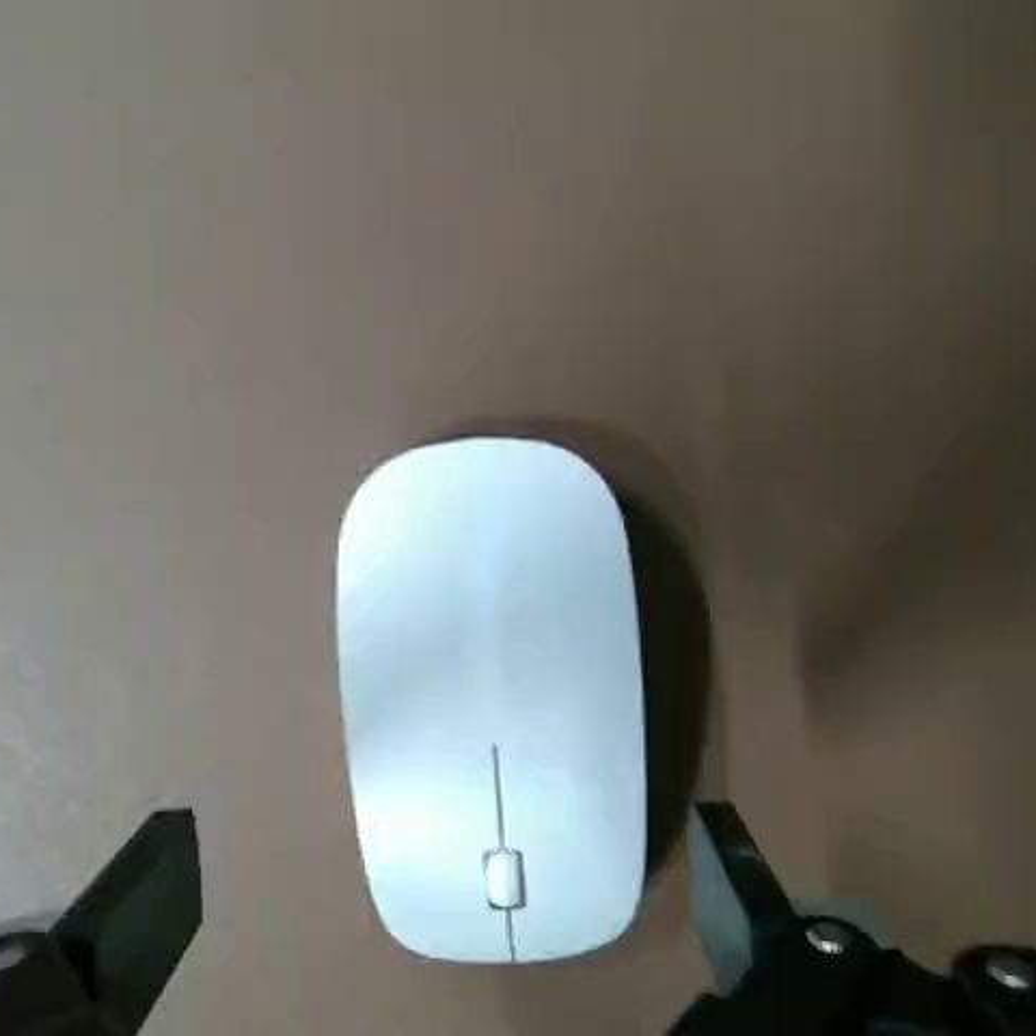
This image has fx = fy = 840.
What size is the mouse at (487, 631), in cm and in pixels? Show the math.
True span ≈ 10.9 cm
Opposite edges: (473, 439), (511, 962)
Apparent span = √((511 − 473)² + (962 − 439)²) = 524 px
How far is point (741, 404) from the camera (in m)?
0.171
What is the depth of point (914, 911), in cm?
18.7
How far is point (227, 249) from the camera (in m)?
0.168
